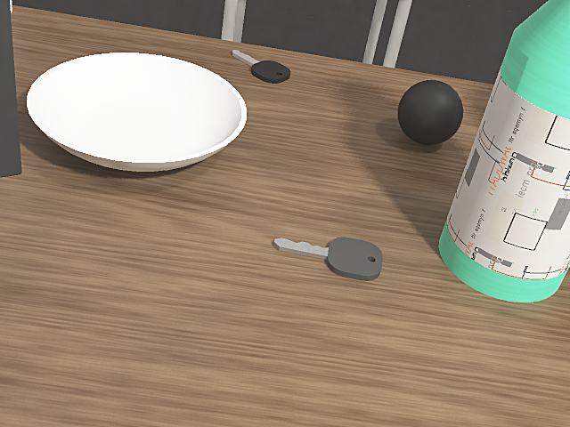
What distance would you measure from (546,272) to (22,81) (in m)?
0.321

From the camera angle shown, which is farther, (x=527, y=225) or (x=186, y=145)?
(x=186, y=145)

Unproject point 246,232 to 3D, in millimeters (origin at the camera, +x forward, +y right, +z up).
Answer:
(379, -19, -10)

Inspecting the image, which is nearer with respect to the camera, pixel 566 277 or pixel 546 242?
pixel 546 242

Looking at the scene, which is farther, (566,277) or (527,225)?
(566,277)

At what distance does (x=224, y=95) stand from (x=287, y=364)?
0.623ft

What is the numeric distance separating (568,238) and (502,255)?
1.19 inches

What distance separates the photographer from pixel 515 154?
1.076 feet

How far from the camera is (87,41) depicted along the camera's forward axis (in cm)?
51.6

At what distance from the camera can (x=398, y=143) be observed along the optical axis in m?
0.471

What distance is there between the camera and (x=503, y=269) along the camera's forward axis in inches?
14.07

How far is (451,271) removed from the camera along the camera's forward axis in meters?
0.378

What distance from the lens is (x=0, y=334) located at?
304 millimetres

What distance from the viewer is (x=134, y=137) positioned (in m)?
0.424

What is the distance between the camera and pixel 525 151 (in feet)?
1.064

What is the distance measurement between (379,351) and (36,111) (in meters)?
0.216

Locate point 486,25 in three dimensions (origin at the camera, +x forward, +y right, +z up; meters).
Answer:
(2.792, 0.743, 0.694)
